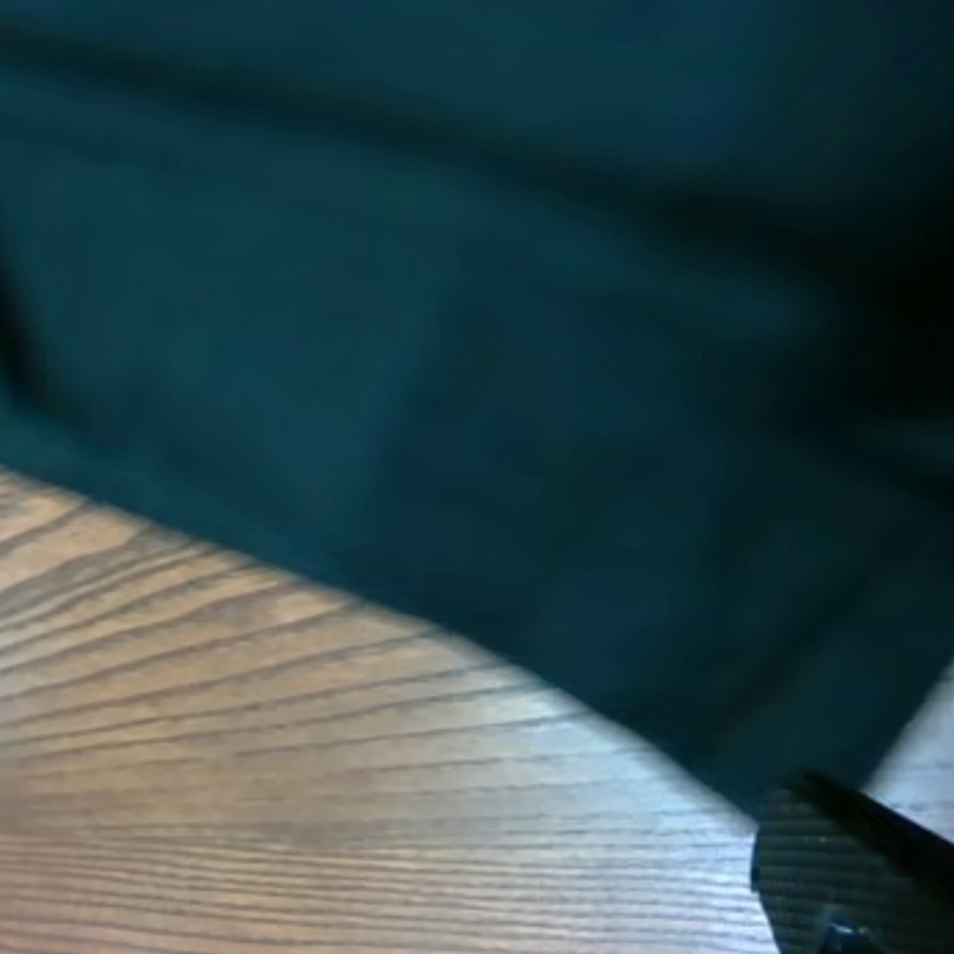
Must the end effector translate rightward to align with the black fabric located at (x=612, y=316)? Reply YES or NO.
YES
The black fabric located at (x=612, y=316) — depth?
about 14.7 centimetres
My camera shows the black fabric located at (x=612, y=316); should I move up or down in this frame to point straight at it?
up
